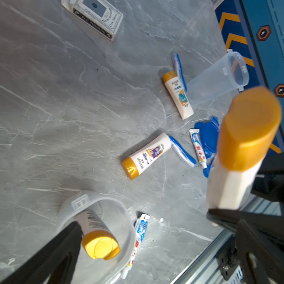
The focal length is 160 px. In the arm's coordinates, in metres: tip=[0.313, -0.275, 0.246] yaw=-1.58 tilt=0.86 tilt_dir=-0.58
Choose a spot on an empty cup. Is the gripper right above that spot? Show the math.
Empty cup: at (215, 78)
Spot straight below the gripper: (91, 195)
Error right in the image ≈ 0.227 m
Error up in the image ≈ 0.234 m
Image right, in the arm's axes = (cos(yaw), sin(yaw)) = (cos(-1.58), sin(-1.58)) = (-0.009, -1.000)
Image up, in the arm's axes = (-sin(yaw), cos(yaw)) = (1.000, -0.009)
Move = error right * image right + error up * image up = 0.227 * (-0.009, -1.000) + 0.234 * (1.000, -0.009) = (0.232, -0.229) m
Target = tip + move = (0.313, -0.275) + (0.232, -0.229) = (0.545, -0.504) m
Distance to move = sqrt(0.232^2 + (-0.229)^2) = 0.326 m
Lined up (within 0.02 m)? 0.326 >= 0.02, so no
